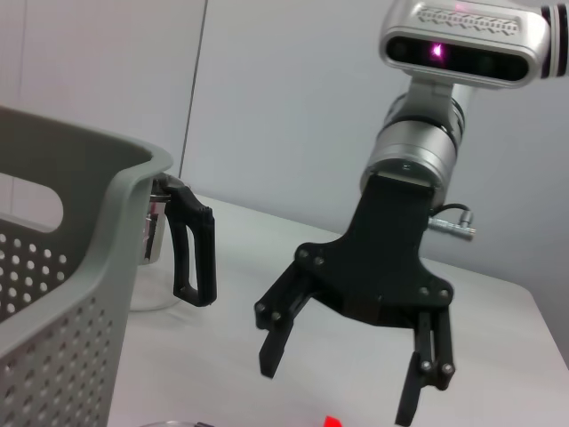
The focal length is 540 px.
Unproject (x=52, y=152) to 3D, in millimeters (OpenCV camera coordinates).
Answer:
(-121, -33, 293)

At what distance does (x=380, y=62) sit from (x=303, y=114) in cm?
13.7

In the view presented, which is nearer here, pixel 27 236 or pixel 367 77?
pixel 27 236

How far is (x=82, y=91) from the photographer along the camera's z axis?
2.031ft

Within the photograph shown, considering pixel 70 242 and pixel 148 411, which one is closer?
pixel 70 242

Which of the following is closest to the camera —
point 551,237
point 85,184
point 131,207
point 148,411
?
point 131,207

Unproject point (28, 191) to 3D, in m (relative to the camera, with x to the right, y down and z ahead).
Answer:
(-0.261, -0.024, 0.572)

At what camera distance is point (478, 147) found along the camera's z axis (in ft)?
2.613

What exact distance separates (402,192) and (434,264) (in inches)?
20.17

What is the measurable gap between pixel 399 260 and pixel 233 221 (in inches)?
20.02

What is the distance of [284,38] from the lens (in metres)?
0.816

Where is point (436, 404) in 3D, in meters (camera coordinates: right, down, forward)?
(0.133, 0.160, 0.461)

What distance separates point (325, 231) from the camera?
33.37 inches

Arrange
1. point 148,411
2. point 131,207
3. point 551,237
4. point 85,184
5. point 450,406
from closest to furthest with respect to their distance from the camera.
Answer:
point 131,207, point 85,184, point 148,411, point 450,406, point 551,237

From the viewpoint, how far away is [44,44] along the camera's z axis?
0.545m

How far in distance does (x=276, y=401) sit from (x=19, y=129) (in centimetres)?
26.4

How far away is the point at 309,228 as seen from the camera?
2.777 ft

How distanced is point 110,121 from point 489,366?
521mm

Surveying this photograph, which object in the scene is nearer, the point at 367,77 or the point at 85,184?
the point at 85,184

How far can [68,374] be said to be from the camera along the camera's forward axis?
21.9cm

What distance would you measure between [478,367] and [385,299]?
0.968 feet

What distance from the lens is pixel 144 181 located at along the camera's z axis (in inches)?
9.19

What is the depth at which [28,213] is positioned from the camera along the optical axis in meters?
0.582
